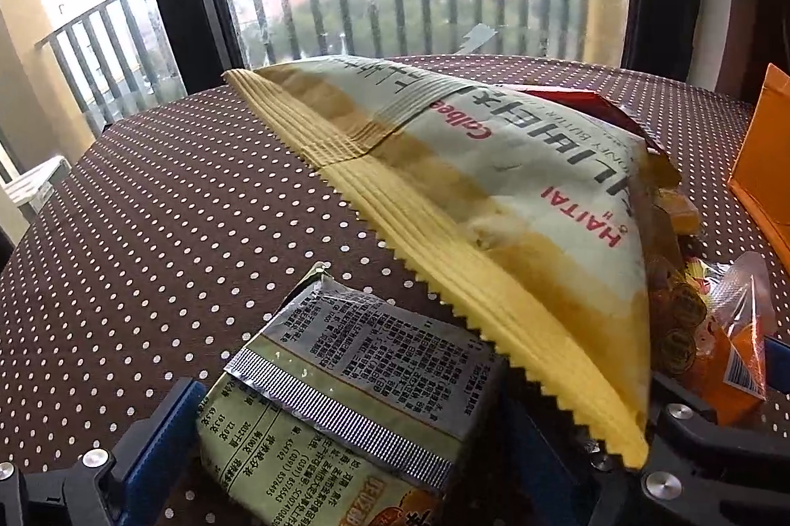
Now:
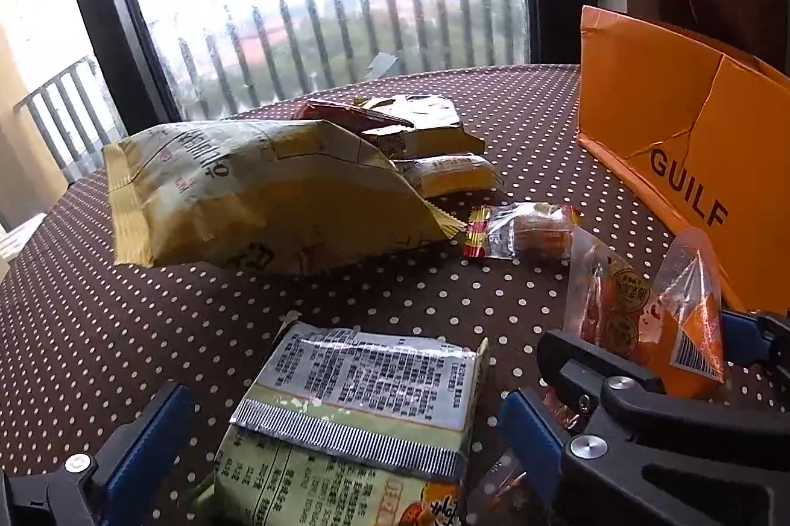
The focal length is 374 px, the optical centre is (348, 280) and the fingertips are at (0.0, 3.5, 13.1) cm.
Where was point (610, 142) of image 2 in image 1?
[765, 202]
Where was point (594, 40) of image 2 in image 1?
[774, 100]
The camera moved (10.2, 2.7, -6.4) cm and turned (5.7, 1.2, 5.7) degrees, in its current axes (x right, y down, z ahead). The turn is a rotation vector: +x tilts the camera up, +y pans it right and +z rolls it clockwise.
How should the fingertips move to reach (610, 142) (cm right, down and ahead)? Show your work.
Match in image 1: (765, 202)
Lens distortion: too large to triangulate
Estimated depth ≈ 20.6 cm
Right of the camera ≈ 18.8 cm
Down from the camera ≈ -9.9 cm
Offset = (right, down, depth) − fingertips = (18.8, -9.9, 20.6) − (0.0, 3.5, 13.1) = (18.8, -13.4, 7.5) cm
Between the fingers? no
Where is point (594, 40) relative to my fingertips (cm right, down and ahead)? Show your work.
Match in image 1: (774, 100)
Lens distortion: too large to triangulate
Estimated depth ≈ 17.3 cm
Right of the camera ≈ 16.8 cm
Down from the camera ≈ -16.4 cm
Offset = (right, down, depth) − fingertips = (16.8, -16.4, 17.3) − (0.0, 3.5, 13.1) = (16.8, -19.9, 4.2) cm
Between the fingers? no
